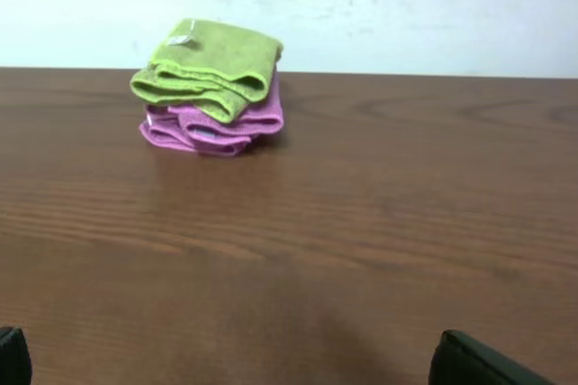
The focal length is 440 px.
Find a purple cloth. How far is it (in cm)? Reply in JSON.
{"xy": [178, 129], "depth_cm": 42.9}
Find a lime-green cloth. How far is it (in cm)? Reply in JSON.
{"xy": [209, 73], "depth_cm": 39.0}
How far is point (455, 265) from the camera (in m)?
0.313
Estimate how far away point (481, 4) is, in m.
0.529
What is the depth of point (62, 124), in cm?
50.9
